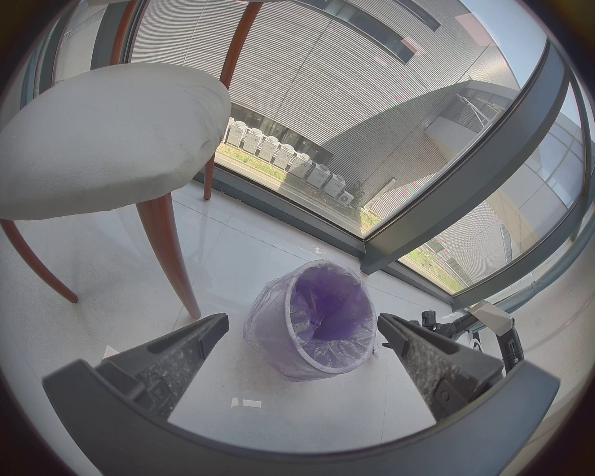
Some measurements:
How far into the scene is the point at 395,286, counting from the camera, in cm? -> 85 centimetres
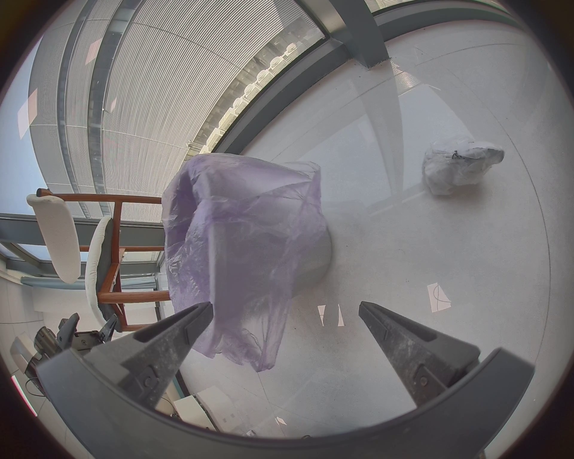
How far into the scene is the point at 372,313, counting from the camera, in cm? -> 7 centimetres
